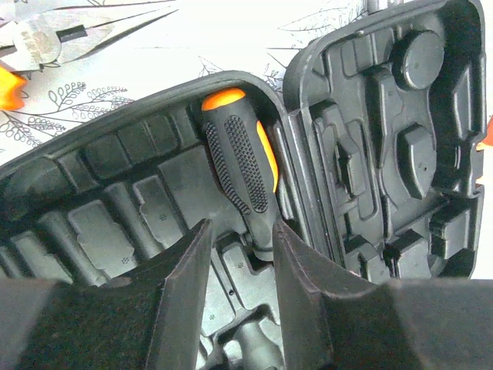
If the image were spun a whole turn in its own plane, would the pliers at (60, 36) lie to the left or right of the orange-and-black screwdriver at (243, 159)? left
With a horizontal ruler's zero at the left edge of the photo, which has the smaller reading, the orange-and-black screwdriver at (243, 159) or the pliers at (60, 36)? the pliers
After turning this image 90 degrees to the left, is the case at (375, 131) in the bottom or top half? top
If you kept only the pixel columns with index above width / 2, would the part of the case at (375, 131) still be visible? yes
